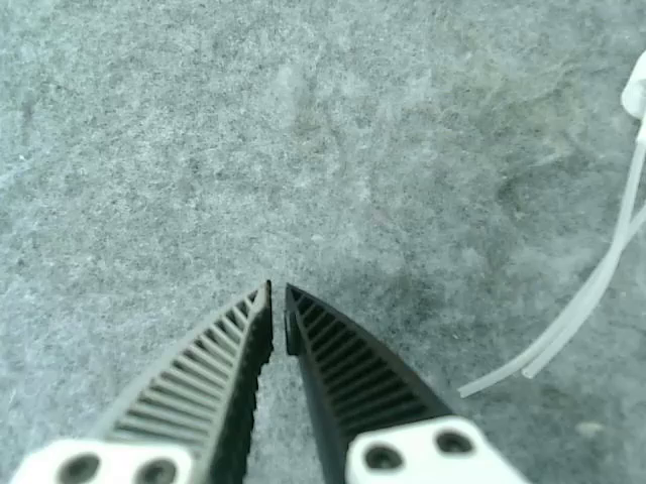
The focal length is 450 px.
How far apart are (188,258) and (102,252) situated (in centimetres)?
3.4

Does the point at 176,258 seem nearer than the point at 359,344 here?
No

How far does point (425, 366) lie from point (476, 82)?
10.9 centimetres

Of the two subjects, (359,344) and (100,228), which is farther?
(100,228)

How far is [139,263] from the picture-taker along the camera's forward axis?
0.174 m

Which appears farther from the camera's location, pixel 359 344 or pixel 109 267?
pixel 109 267

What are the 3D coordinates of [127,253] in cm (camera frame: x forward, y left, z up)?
(17.5, 7.4, -0.2)

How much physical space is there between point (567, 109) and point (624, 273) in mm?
63

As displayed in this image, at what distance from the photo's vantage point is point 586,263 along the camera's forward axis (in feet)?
0.523

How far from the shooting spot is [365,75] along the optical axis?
17.9 centimetres

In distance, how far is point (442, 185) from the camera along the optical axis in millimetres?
170

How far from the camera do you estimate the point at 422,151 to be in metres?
0.173

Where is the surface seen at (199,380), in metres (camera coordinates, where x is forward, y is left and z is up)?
(0.099, 0.026, -0.029)

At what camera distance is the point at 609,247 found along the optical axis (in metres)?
0.159

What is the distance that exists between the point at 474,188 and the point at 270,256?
0.081 metres

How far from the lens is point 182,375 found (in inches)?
3.84

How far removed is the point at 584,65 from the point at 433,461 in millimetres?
165

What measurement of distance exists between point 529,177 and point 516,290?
0.138 ft

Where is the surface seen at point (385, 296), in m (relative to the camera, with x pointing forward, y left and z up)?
(0.164, -0.023, -0.018)

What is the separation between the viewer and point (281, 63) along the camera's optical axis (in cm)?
18.4

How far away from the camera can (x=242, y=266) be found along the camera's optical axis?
171mm
